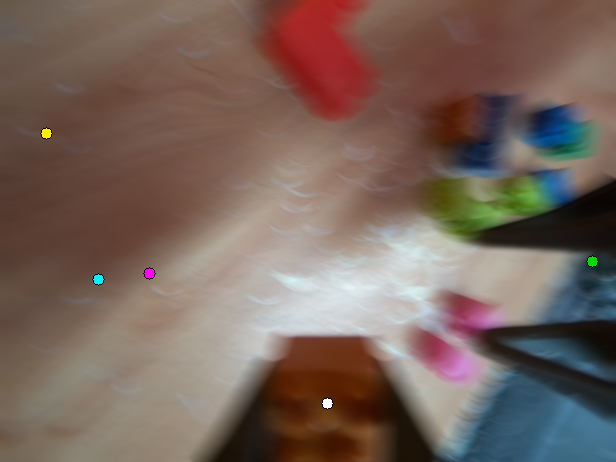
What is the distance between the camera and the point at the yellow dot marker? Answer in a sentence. The distance from the camera to the point at the yellow dot marker is 14.2 cm.
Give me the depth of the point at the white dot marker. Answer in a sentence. Looking through the camera, the point at the white dot marker is about 7.6 cm away.
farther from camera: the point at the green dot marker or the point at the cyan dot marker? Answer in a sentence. Measured from the camera, the farther of the point at the green dot marker and the point at the cyan dot marker is the point at the green dot marker.
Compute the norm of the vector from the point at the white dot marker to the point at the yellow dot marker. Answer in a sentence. A string stretched from the point at the white dot marker to the point at the yellow dot marker would measure 17.6 cm.
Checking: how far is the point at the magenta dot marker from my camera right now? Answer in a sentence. Seen from the camera, the point at the magenta dot marker lies at a depth of 16.3 cm.
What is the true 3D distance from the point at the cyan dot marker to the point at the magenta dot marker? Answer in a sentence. Taking depth into account, the point at the cyan dot marker and the point at the magenta dot marker are 2.3 cm apart.
